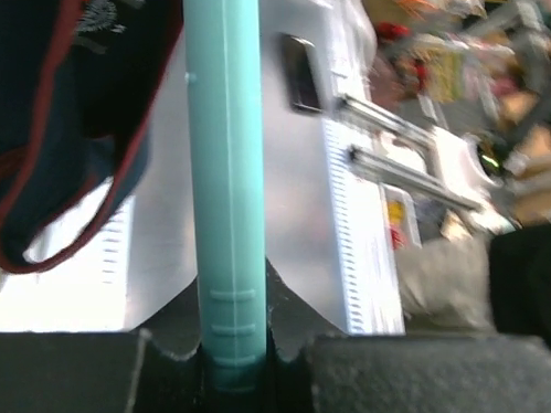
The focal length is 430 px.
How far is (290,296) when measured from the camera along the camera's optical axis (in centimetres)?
10.0

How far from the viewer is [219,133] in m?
0.062

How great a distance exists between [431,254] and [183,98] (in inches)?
26.36

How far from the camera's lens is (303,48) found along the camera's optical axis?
776 mm

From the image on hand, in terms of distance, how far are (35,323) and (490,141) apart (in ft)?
2.919

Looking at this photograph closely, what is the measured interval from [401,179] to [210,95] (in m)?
0.799

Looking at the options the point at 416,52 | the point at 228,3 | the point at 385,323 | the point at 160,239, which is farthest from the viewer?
the point at 416,52

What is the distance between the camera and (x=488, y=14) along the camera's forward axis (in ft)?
11.606

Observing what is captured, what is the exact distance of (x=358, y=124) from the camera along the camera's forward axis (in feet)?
2.684

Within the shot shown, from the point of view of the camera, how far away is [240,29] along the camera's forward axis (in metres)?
0.059

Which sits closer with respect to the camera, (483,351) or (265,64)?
(483,351)

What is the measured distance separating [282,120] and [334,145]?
0.116m

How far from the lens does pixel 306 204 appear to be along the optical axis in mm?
651

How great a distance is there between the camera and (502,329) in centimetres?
85.8

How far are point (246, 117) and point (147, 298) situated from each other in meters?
0.423

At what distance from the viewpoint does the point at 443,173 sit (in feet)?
2.967

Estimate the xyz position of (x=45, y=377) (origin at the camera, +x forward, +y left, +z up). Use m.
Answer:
(0.031, 0.017, -0.013)

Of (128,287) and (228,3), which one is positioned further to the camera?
(128,287)

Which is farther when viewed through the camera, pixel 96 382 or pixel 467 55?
pixel 467 55

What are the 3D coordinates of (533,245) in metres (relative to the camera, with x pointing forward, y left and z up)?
(0.858, -0.497, -0.075)

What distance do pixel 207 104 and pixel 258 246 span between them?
0.023 m

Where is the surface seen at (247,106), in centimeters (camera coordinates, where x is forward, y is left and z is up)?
(6.2, 0.4, 1.4)

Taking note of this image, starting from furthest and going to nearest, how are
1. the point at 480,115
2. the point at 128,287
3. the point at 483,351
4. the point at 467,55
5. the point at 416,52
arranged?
the point at 480,115 → the point at 467,55 → the point at 416,52 → the point at 128,287 → the point at 483,351
